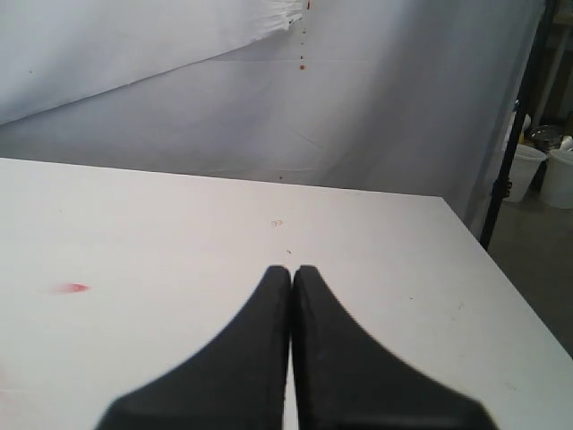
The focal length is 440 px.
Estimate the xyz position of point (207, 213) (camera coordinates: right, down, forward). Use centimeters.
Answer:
(-10.5, 2.2, 58.9)

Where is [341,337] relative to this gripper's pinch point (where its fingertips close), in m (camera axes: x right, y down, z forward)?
(0.008, -0.009, -0.041)

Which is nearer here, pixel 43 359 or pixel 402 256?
pixel 43 359

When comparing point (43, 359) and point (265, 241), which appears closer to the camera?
point (43, 359)

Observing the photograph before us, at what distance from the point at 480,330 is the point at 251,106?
0.648 m

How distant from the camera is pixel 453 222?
0.653 m

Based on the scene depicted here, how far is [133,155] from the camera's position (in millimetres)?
967

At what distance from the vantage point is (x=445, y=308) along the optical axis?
46.8 centimetres

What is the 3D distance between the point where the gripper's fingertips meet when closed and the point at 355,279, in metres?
0.386

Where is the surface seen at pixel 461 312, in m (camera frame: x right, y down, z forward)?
(0.184, 0.120, 0.465)

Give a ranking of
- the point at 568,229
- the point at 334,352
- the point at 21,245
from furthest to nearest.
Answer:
the point at 568,229, the point at 21,245, the point at 334,352

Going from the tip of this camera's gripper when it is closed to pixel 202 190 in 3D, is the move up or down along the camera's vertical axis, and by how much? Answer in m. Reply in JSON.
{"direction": "up", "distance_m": 0.044}

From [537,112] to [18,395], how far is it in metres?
3.459

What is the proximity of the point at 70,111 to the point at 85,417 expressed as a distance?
2.464ft

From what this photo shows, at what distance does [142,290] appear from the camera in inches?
17.23

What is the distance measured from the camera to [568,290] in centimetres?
181.3

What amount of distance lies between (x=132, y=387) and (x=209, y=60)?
692mm

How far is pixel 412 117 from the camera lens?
97.0cm

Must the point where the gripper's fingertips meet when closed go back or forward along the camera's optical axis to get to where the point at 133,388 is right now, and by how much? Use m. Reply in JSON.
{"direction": "forward", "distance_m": 0.218}

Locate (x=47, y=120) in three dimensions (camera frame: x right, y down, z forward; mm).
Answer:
(-494, -159, 921)

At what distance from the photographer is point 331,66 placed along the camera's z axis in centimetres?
91.6

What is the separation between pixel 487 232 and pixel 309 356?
1086mm

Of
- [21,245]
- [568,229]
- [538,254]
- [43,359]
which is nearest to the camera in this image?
[43,359]

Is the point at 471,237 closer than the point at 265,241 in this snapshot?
No

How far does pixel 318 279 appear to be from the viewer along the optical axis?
0.104 meters

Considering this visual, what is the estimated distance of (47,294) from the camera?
0.418m

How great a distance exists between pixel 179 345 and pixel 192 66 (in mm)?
649
